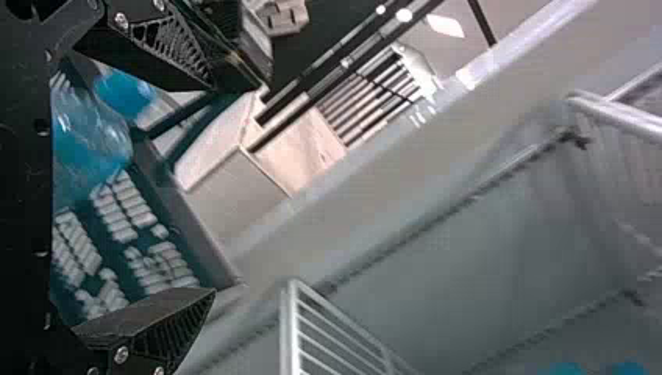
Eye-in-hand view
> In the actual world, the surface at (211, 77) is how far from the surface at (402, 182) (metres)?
About 0.183 metres.
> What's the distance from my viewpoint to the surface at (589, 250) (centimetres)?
Approximately 37.9 centimetres.
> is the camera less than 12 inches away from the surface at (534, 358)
No
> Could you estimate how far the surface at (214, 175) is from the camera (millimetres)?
1102 millimetres from the camera.
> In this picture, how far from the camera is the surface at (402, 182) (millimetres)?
It's about 298 millimetres away.
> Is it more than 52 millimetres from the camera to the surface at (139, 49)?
Yes
